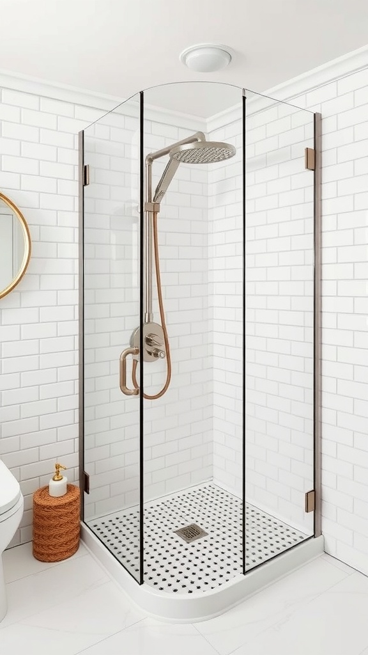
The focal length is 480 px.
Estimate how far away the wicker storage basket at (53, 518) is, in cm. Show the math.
Edge pixels: (47, 486), (47, 563)
True span: about 36.7 cm
Apparent span = 563 - 486 = 77 px
Distance from the camera = focal length * true span / apparent span = 480 * 36.7 / 77 = 228.8 cm
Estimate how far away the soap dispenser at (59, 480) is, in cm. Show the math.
Edge pixels: (57, 462), (57, 498)
True span: about 17.3 cm
Apparent span = 498 - 462 = 36 px
Distance from the camera = focal length * true span / apparent span = 480 * 17.3 / 36 = 230.7 cm
